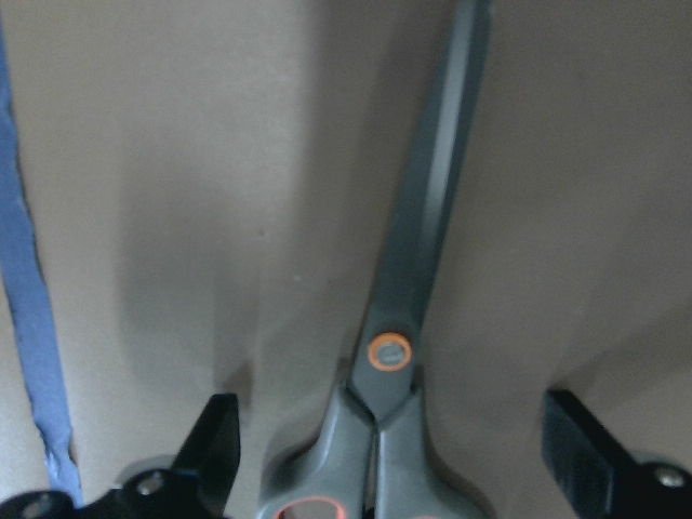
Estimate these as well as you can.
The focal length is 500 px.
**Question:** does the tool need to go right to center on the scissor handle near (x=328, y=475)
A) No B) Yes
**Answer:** A

